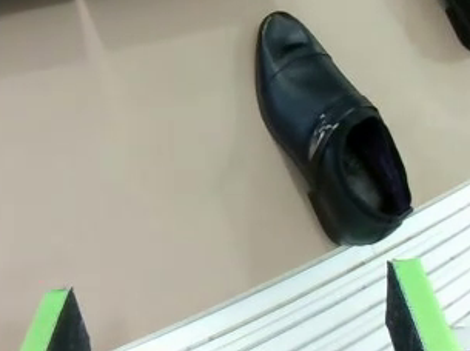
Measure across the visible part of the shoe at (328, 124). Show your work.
Real span ~ 10.4 cm
Opposite edges: (283, 150), (369, 102)
Apparent span = sqrt((369 - 283)**2 + (150 - 102)**2) = 98 px
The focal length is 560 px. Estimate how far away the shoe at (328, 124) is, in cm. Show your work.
Depth = focal length * real span / apparent span = 560 * 10.4 / 98 = 59.4 cm
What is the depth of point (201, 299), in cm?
52.0
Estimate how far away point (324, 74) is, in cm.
58.2
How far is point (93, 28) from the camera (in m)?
0.571
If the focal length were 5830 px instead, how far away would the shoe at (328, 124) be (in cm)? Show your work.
Depth = focal length * real span / apparent span = 5830 * 10.4 / 98 = 618.7 cm
